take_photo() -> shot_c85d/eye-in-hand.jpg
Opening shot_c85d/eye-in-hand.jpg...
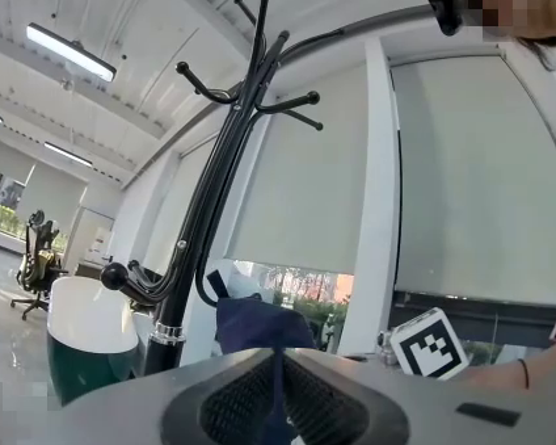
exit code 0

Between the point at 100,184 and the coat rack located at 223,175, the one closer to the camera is the coat rack located at 223,175.
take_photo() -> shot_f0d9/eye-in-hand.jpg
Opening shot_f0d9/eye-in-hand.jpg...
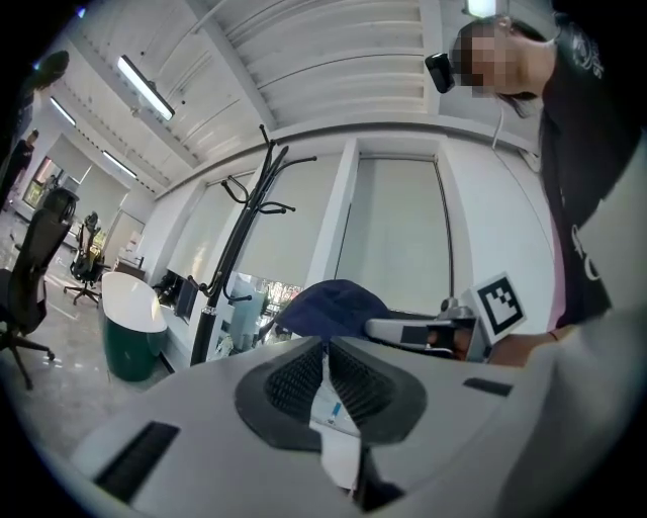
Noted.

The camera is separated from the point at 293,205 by 1.30 meters.
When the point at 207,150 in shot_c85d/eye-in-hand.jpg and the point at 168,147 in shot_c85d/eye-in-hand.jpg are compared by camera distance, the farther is the point at 168,147 in shot_c85d/eye-in-hand.jpg.
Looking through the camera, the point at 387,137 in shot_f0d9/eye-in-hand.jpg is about 1.15 meters away.
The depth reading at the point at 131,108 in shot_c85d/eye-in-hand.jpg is 2.36 meters.
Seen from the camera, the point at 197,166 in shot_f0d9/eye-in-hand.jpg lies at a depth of 2.04 meters.
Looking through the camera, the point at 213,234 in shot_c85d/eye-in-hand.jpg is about 0.29 meters away.
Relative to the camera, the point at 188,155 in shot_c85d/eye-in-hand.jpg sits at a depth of 2.59 meters.
